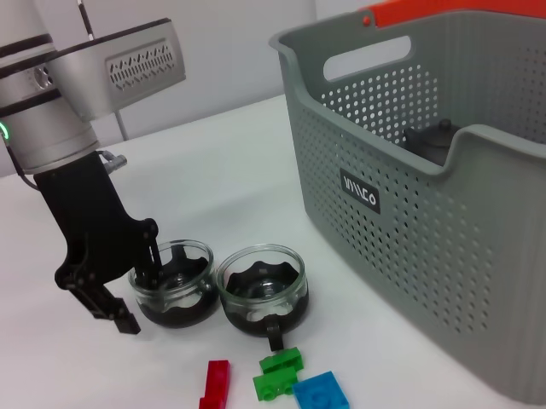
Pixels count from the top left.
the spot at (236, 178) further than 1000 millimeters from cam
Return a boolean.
false

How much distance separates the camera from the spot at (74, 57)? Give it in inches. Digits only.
12.8

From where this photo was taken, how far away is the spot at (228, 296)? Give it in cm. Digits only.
43.5

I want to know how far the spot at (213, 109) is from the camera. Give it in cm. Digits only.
92.7

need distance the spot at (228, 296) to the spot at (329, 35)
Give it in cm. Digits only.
29.2

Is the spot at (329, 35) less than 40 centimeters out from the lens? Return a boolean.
false

